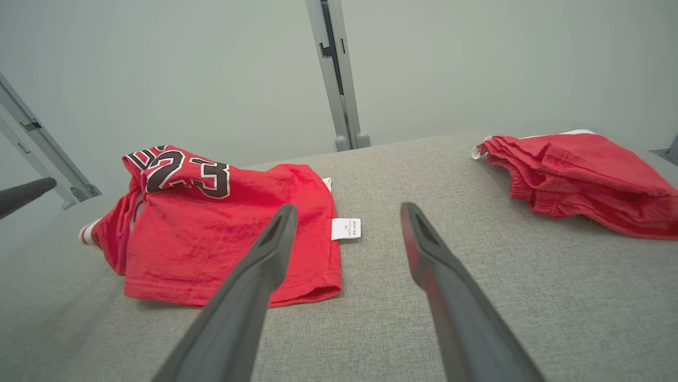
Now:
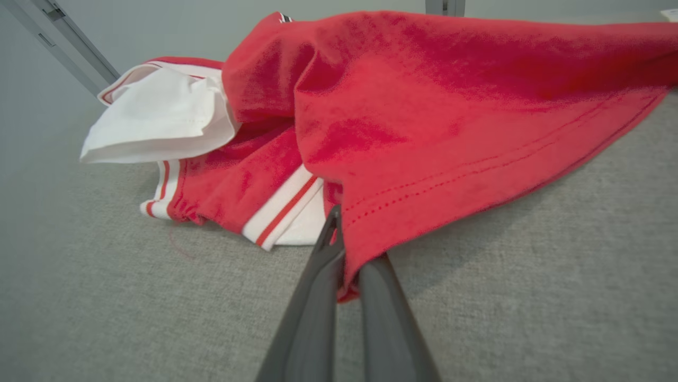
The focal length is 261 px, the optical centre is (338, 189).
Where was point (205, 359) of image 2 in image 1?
[197, 314]
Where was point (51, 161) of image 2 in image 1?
[49, 243]
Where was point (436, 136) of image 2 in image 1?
[302, 210]
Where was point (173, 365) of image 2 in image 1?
[180, 322]
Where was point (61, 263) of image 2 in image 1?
[90, 299]
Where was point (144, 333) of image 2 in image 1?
[161, 315]
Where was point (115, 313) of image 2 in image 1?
[140, 312]
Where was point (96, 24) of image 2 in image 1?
[69, 130]
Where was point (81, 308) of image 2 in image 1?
[114, 315]
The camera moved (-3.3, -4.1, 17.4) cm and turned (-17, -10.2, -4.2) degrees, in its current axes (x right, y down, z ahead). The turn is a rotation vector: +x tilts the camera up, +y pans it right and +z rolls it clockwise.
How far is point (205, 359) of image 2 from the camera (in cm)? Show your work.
In image 1: (197, 314)
Lens distortion: small
Corrected for the turn = (197, 314) rotated by (17, 10.2, 4.2) degrees = (256, 216)
Shift in y = 216 − 359 = -143 px
Pixels from centre = 216 − 189 = 27 px
Depth = (focal length × move down − pixels from centre × move ahead) ÷ shift = (261 × (-4.1) − 27 × 17.4) ÷ (-143) = (-1070.1 − 469.8) ÷ (-143) = -1539.9 ÷ (-143) = 10.8 cm
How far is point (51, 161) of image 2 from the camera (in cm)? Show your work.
In image 1: (49, 243)
Lens distortion: too large to triangulate
Depth by eye ≈ 31.3 cm
